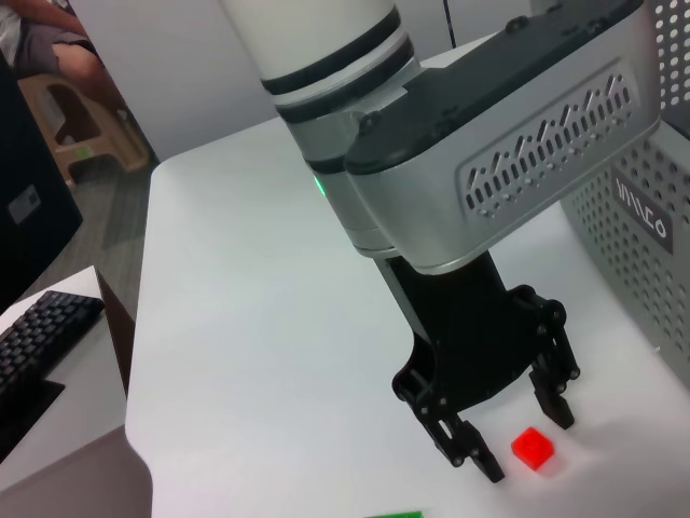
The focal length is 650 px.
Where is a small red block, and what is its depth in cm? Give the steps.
Position in the image: (533, 448)
Opposite edges: (521, 460), (544, 437)
Span in pixels = sqrt((544 - 521)^2 + (460 - 437)^2) = 33 px
True span: about 1.7 cm
Depth = focal length * true span / span in pixels = 650 * 1.7 / 33 = 33.5 cm
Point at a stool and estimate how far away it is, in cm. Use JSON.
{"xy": [80, 130], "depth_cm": 255.9}
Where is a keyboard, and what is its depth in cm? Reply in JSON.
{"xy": [56, 323], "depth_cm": 90.7}
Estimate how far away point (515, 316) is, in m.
0.292
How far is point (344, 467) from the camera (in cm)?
38.4
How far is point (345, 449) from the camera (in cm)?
39.2
